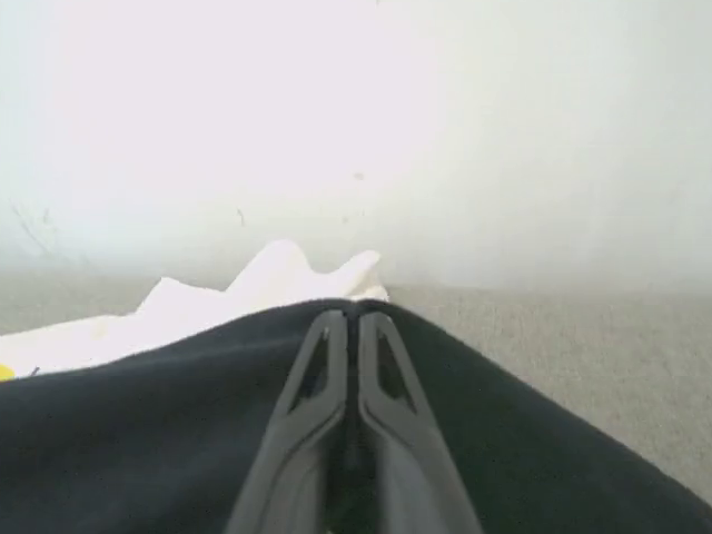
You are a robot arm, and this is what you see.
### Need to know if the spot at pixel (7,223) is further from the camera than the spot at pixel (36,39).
Yes.

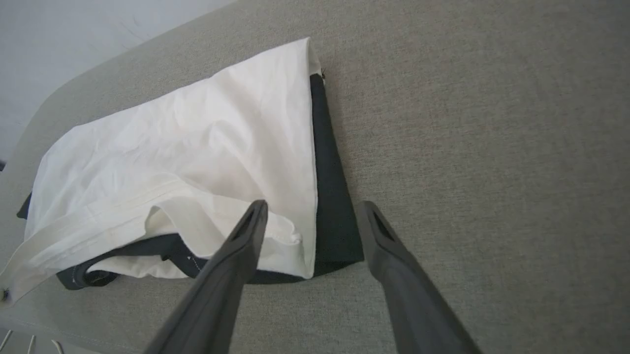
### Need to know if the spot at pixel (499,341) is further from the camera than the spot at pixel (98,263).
No.

